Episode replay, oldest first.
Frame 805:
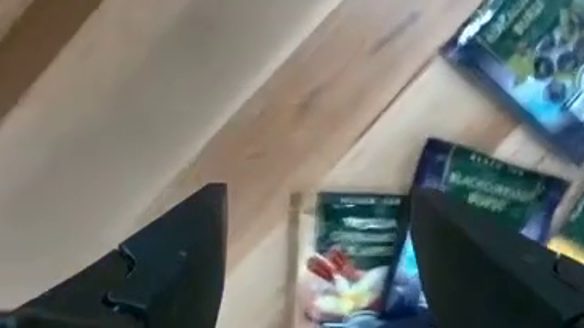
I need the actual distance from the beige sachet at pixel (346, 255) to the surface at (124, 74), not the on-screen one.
Around 4.6 inches.

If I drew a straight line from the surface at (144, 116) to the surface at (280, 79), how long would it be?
Around 2.2 inches.

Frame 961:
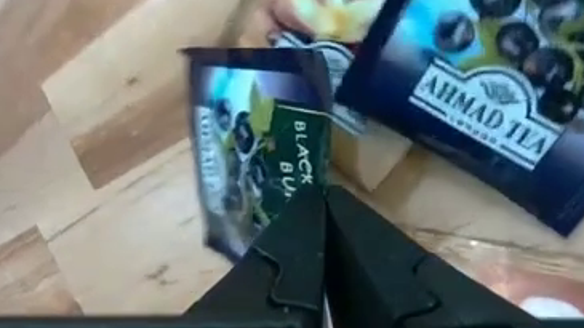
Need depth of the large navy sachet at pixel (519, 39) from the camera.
Around 4.4 inches.

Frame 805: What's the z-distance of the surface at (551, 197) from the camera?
Around 8.5 inches.

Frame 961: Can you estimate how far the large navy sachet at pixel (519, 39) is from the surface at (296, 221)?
Around 2.6 inches.

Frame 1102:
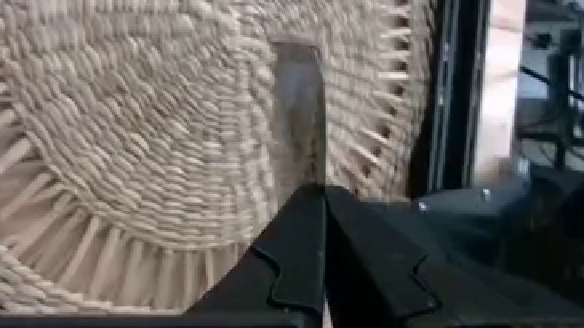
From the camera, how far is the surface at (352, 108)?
Around 14.4 inches.

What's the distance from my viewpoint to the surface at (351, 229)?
Around 3.3 inches.

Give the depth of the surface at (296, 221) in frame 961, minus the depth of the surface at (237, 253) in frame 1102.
-9.1 inches.

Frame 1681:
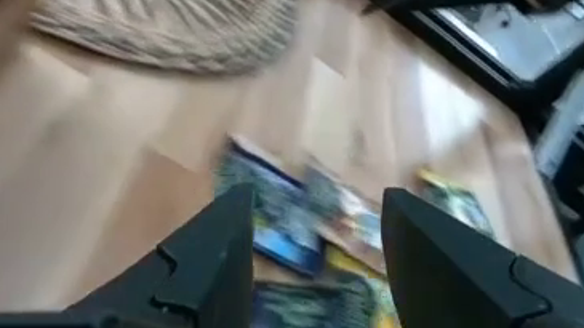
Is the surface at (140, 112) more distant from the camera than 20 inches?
No.

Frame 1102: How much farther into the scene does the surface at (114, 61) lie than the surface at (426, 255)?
Around 6.6 inches.

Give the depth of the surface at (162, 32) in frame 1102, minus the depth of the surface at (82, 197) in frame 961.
2.4 inches.

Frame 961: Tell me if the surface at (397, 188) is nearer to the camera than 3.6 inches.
No.

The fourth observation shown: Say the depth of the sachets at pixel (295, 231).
Around 11.6 inches.

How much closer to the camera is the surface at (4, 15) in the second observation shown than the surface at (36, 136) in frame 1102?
1.5 inches.

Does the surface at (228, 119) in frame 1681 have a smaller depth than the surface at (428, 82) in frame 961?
No.

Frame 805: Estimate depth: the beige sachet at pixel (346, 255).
Around 8.5 inches.

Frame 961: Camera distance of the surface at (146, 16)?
Around 6.3 inches.

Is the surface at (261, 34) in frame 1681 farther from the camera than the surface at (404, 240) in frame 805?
Yes.

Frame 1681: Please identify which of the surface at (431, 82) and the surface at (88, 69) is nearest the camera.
The surface at (88, 69).

